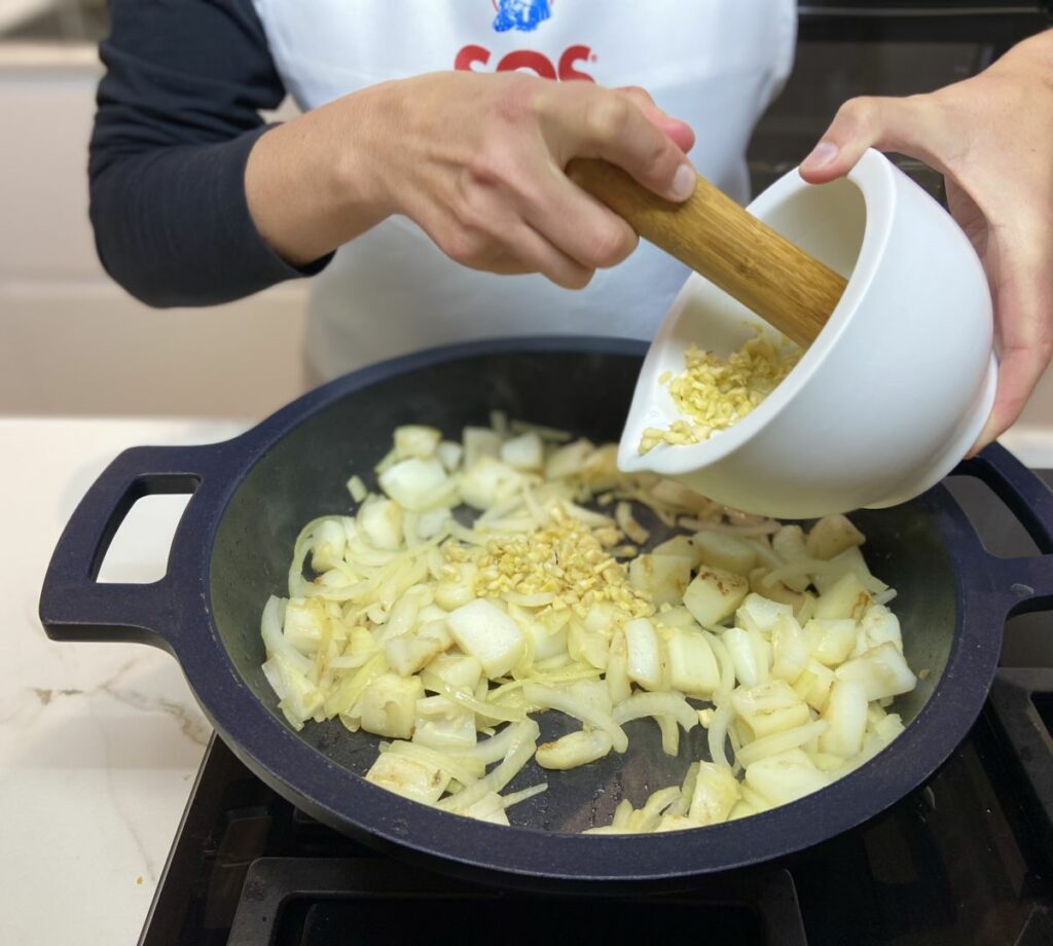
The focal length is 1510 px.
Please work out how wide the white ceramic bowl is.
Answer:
~13.2 cm
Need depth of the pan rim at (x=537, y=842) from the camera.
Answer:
~50.4 cm
